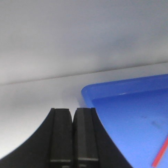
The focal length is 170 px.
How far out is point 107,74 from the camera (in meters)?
0.55

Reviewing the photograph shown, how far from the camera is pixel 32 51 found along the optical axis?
48.9cm

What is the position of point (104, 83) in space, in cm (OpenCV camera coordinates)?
(5.0, 0.0, 43.3)

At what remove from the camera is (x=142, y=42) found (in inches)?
22.47

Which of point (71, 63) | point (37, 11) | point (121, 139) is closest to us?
point (121, 139)

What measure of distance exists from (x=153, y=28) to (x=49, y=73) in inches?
14.11

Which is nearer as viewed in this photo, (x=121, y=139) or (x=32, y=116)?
(x=121, y=139)

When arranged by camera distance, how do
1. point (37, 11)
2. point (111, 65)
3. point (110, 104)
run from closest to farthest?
point (110, 104) < point (37, 11) < point (111, 65)

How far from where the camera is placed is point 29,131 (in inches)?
13.45

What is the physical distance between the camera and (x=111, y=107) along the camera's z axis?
1.299 ft

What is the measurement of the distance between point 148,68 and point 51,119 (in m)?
0.54

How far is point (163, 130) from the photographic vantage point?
1.098ft

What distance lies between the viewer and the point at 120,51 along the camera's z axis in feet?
1.85

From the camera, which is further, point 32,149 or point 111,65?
point 111,65

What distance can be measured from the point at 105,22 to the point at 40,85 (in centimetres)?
26.7

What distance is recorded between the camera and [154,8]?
0.53 meters

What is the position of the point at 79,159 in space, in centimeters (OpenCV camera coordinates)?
(-0.2, 3.0, 7.1)

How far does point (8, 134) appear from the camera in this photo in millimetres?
335

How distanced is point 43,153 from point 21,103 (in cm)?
37.9

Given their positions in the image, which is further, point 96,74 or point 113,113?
point 96,74

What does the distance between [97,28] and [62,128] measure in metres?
0.46

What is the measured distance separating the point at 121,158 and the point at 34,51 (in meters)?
0.47

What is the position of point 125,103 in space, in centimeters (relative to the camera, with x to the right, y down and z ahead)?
(9.5, 4.5, 40.6)
